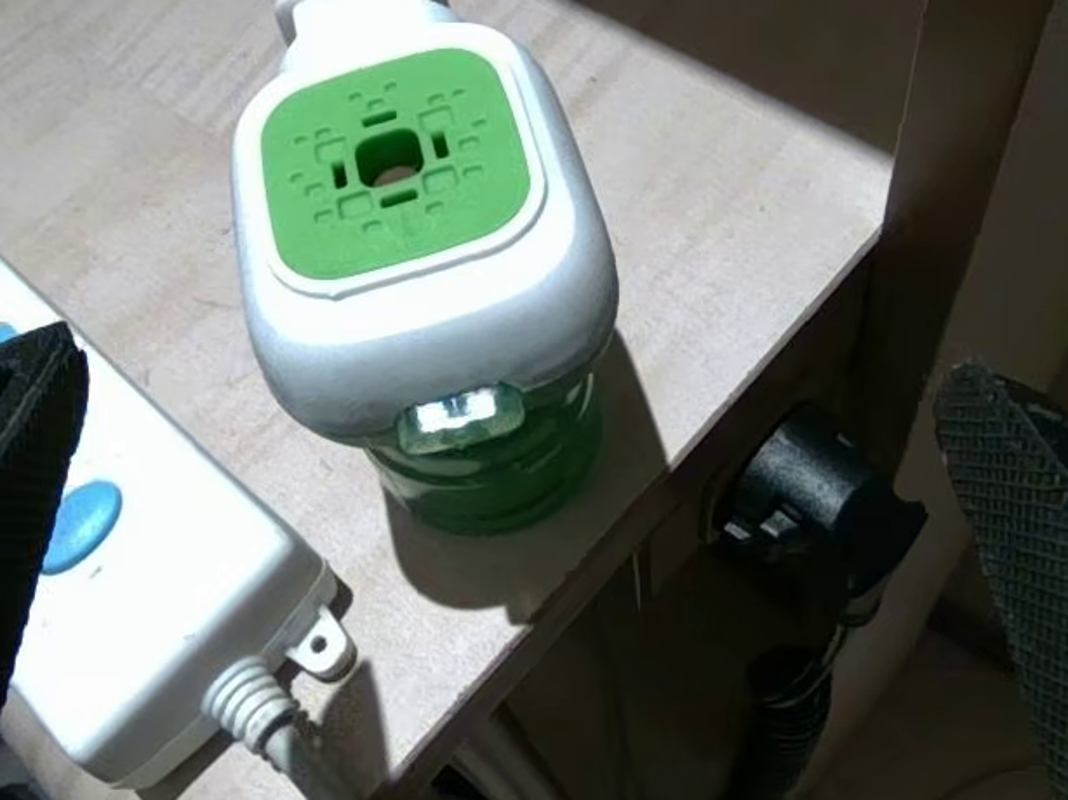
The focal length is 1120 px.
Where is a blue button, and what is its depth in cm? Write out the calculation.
Pixel: (89, 513)
Endpoints: (73, 566), (97, 481)
Apparent size = √((97 - 73)² + (566 - 481)²) = 88 px
Real size ≈ 1.7 cm
Depth = focal length · real size / apparent size = 1120 · 1.7 / 88 = 21.6 cm
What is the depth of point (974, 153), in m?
0.193
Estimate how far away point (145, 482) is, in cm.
21.1
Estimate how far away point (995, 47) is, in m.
0.172
